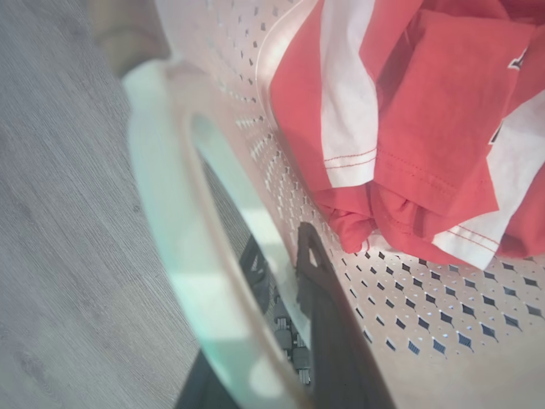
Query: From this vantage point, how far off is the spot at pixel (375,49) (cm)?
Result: ~12.1 centimeters
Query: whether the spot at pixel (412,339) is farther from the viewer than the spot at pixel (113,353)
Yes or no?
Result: no
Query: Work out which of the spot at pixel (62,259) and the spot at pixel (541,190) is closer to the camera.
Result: the spot at pixel (541,190)
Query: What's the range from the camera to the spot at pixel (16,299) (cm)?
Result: ~46.8 centimeters
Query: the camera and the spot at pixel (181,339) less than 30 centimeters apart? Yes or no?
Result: no
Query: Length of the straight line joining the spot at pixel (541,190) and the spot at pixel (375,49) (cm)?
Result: ~11.5 centimeters
